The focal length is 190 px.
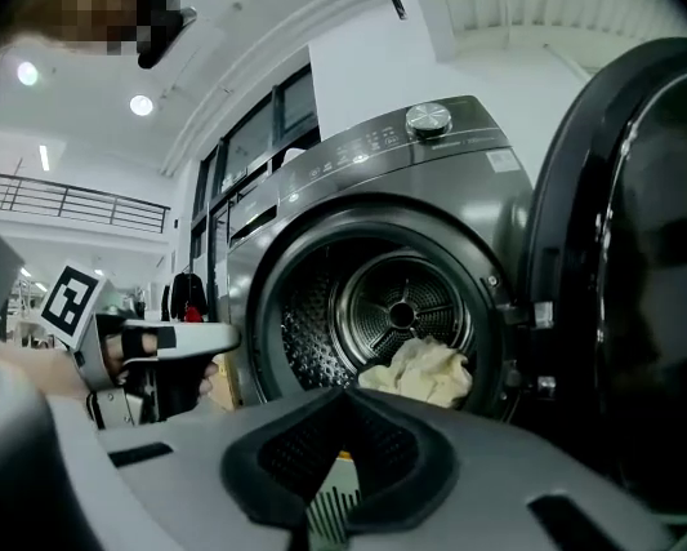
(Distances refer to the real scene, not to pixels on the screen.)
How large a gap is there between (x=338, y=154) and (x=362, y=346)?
0.664 meters

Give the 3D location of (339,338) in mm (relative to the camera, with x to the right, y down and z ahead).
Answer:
(-15, 250, 741)

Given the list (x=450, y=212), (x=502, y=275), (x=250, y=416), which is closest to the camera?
(x=250, y=416)

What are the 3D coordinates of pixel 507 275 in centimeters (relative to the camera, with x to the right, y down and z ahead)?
(18.3, -0.3, 18.0)

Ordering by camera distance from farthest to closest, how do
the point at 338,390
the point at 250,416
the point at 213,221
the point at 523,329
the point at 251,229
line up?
1. the point at 213,221
2. the point at 251,229
3. the point at 523,329
4. the point at 338,390
5. the point at 250,416

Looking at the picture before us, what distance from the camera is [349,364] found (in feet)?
2.323

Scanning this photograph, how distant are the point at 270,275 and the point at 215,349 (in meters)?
0.245

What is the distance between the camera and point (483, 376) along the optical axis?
187 mm

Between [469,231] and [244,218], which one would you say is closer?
[469,231]

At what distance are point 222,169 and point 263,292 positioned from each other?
4.162m

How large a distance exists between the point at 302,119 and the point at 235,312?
3.023m

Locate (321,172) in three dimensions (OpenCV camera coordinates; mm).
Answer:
(-36, -172, 306)

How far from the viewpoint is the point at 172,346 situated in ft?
0.383

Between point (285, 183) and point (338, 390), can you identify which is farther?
point (285, 183)

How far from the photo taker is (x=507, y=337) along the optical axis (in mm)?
170

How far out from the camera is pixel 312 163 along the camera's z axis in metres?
0.318

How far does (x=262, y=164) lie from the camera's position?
2.352 metres

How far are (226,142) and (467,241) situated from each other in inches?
196.70

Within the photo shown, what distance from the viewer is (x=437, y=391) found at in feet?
0.797

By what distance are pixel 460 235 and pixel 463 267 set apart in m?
0.040

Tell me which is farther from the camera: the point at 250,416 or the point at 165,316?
the point at 165,316

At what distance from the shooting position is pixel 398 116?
0.256 meters

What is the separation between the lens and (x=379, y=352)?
708 mm
